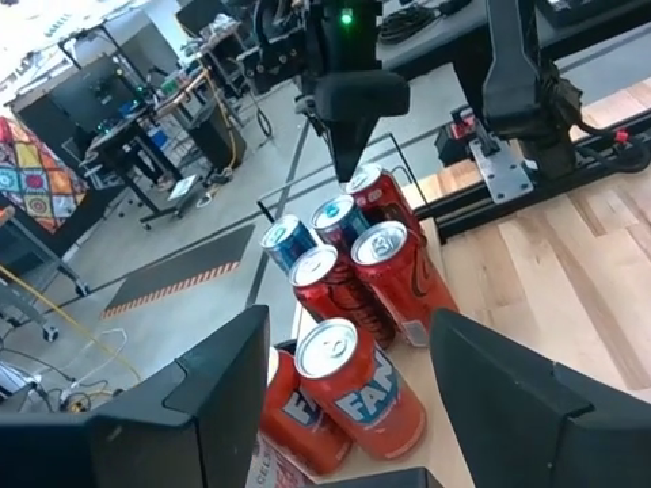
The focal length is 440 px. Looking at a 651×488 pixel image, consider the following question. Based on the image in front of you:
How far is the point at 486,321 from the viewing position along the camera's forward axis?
48.1 centimetres

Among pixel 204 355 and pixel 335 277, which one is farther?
pixel 335 277

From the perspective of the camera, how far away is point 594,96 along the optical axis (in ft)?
7.25

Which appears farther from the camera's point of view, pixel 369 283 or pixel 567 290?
pixel 567 290

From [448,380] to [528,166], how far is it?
56.8 cm

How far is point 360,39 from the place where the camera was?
13.15 inches

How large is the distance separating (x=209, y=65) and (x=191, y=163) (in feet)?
3.78

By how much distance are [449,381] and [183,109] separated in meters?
4.97

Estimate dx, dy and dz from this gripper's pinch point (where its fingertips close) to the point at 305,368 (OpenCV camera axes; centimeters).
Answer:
(-2.1, 7.3, 21.7)

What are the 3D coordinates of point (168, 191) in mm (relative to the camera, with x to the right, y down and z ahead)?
(-1670, -554, 4622)

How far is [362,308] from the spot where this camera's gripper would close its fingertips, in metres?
0.32

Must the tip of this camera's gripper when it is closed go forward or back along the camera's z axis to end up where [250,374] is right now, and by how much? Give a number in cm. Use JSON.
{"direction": "back", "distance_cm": 2.8}

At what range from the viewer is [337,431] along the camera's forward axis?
14.57 inches

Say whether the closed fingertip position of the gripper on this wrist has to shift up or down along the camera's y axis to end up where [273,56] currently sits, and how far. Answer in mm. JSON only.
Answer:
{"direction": "up", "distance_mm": 160}

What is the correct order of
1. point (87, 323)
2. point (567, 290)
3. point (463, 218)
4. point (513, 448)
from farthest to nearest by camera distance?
1. point (87, 323)
2. point (463, 218)
3. point (567, 290)
4. point (513, 448)

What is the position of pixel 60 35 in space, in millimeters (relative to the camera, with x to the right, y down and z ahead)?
(-3061, -2402, 4938)

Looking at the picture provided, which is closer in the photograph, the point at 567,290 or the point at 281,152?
the point at 567,290

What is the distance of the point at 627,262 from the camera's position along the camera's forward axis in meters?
0.45

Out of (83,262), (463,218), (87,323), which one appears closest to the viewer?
(463,218)

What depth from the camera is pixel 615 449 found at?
0.05 m

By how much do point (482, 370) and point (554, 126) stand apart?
0.52 meters

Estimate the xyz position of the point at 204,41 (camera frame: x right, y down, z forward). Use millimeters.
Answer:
(-1414, -2356, 5059)

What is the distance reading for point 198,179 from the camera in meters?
4.51

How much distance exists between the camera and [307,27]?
0.33m

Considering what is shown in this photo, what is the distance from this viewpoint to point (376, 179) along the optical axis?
0.49 meters

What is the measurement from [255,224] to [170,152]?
7.215 feet

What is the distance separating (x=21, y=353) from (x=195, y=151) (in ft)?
8.72
